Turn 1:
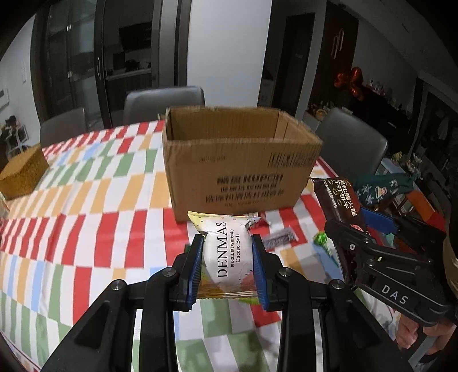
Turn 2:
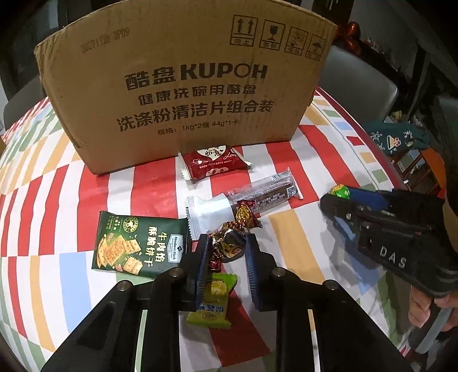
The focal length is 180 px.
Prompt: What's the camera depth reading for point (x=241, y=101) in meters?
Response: 0.129

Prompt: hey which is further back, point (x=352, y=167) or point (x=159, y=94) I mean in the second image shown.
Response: point (x=352, y=167)

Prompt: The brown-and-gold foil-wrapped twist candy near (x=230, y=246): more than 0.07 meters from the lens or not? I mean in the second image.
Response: Yes.

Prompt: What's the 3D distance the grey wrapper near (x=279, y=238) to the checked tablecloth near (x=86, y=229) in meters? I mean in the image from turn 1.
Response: 0.352

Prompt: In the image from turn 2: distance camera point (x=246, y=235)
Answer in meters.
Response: 0.112

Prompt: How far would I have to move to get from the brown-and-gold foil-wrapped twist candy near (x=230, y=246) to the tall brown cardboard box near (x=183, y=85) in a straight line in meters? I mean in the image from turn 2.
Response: 0.114

